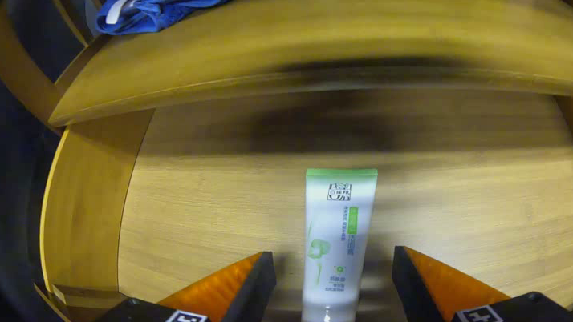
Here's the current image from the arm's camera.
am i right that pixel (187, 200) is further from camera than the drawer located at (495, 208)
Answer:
yes
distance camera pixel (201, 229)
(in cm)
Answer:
20.8 cm
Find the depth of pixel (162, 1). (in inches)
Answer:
6.1 in
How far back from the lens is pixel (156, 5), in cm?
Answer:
15.9 cm
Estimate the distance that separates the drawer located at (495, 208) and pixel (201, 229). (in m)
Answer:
0.235 m
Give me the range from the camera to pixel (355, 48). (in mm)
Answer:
108 mm
